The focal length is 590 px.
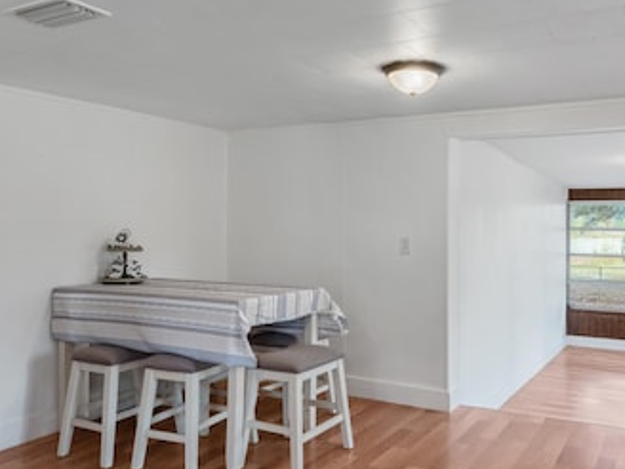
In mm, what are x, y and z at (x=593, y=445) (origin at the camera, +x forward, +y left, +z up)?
(3342, -1688, -1267)

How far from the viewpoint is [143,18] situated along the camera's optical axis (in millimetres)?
2477

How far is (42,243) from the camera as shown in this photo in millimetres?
4043

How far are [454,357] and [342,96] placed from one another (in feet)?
6.69

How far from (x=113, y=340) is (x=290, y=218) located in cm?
172

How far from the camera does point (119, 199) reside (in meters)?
4.49

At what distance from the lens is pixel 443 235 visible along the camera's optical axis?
13.7 feet

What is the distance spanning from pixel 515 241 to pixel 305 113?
276 cm

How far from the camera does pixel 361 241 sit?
15.0ft

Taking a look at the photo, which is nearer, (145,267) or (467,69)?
(467,69)

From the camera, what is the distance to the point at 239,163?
5.25 metres

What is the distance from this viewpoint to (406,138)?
4321mm

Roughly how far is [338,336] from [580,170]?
3.81m

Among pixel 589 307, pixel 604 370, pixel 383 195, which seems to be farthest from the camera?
pixel 589 307

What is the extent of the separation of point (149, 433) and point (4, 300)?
127cm

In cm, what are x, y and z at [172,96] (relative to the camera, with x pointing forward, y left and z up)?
(394, 87, 89)

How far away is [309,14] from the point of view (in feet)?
7.58

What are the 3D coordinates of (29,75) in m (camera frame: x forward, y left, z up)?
(3.53, 1.53, 0.89)

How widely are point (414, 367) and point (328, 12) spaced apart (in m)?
2.84

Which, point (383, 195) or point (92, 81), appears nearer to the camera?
point (92, 81)

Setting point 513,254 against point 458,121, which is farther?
point 513,254

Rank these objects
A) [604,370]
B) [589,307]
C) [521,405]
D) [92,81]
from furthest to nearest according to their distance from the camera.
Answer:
1. [589,307]
2. [604,370]
3. [521,405]
4. [92,81]

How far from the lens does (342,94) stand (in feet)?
12.0
